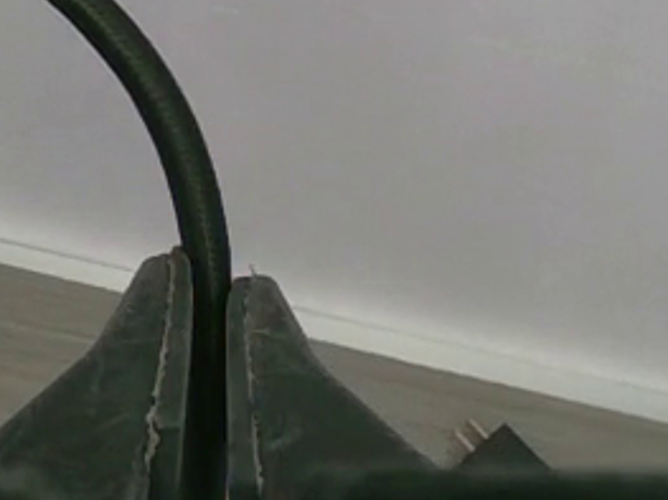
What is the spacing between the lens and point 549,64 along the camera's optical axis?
1.738 feet

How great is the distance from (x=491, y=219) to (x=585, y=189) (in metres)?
0.06

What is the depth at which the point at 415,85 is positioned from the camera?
0.55 m

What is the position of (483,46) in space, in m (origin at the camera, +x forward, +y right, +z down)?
(0.524, 0.070, -0.097)

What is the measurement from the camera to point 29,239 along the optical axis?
0.67 meters

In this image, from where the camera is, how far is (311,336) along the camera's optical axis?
69.3cm

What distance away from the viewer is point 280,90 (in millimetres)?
558

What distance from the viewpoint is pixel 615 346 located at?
0.70m

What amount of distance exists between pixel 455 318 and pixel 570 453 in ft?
0.34

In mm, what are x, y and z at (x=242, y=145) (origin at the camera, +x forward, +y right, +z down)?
(594, -51, -57)

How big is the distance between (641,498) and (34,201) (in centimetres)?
64.4

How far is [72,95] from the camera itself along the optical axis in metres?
0.58

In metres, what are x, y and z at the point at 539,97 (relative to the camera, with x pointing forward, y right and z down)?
(0.546, 0.100, -0.076)

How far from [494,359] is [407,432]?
7.9 centimetres

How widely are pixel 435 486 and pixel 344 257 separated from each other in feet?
2.05

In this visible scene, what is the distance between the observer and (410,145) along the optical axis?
0.58 metres

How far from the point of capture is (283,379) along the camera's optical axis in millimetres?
103
